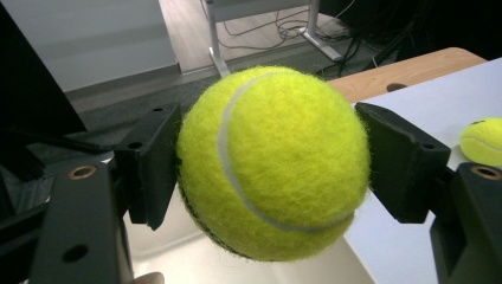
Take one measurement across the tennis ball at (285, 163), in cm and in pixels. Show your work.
Real size ≈ 6.6 cm
Edge pixels: (180, 163), (368, 163)
Size in pixels = 368 - 180 = 188 px
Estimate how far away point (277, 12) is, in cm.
243.8
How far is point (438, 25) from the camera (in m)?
1.368
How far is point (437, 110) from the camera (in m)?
0.446
